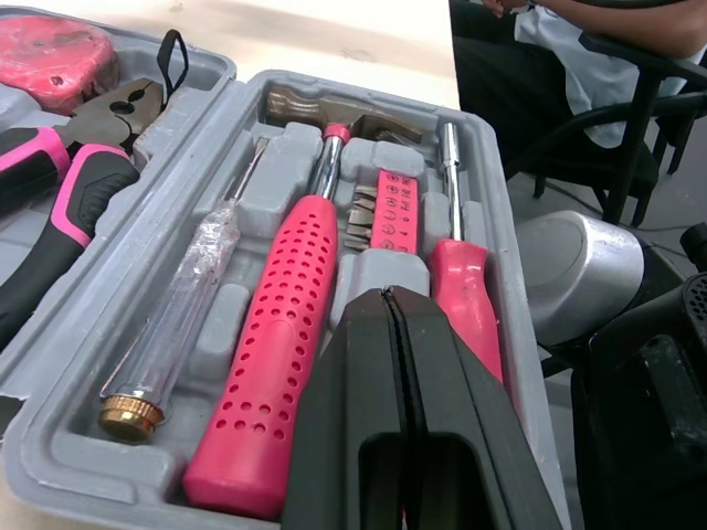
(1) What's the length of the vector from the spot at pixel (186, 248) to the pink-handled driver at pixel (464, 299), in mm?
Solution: 85 millimeters
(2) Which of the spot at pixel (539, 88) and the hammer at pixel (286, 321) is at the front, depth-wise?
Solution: the hammer at pixel (286, 321)
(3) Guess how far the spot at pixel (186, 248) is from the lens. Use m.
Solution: 0.129 meters
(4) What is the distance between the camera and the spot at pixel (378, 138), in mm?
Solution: 197 millimeters
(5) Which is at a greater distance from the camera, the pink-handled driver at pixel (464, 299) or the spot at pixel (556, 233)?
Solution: the spot at pixel (556, 233)
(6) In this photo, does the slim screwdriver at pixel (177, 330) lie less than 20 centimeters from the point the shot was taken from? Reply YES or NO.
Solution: YES
